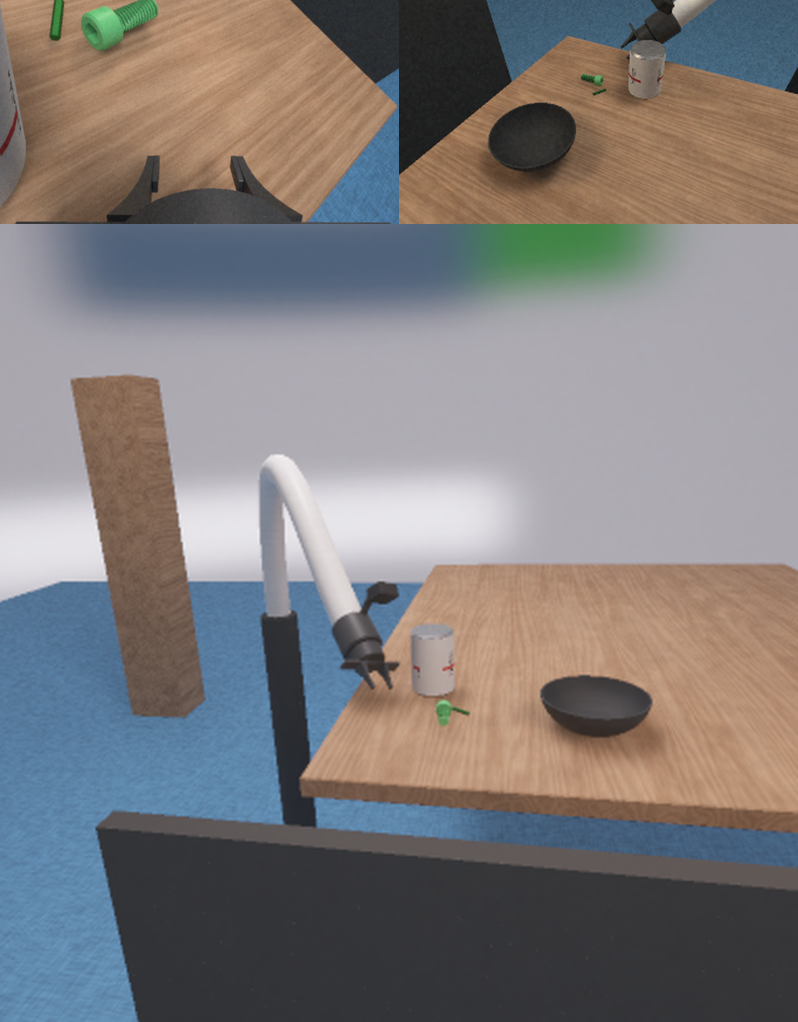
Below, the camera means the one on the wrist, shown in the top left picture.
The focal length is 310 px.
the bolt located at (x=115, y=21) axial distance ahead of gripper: 71 mm.
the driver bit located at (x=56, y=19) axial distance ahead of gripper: 80 mm.
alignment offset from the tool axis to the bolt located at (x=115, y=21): 44 mm to the left, then 52 mm up.
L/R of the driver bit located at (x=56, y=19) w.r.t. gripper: Left.
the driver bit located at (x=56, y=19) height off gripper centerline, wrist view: 52 mm up.
